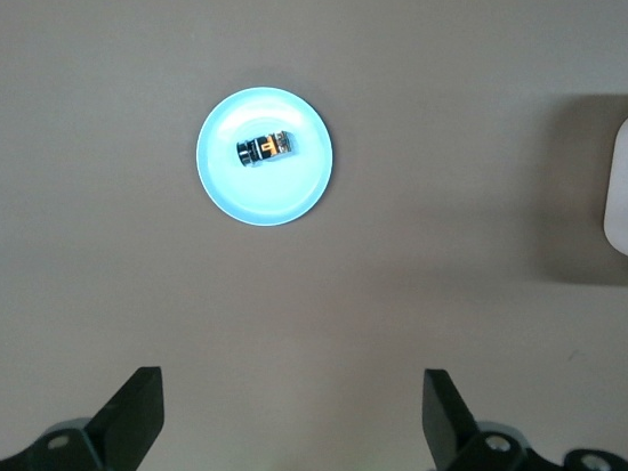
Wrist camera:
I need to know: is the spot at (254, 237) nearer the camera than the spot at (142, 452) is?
No.
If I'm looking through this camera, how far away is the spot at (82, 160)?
It's about 634 mm away.
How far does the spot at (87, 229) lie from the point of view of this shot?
About 655 mm from the camera.
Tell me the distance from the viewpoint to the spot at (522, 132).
Maybe 580 mm.
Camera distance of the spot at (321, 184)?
601 mm from the camera.
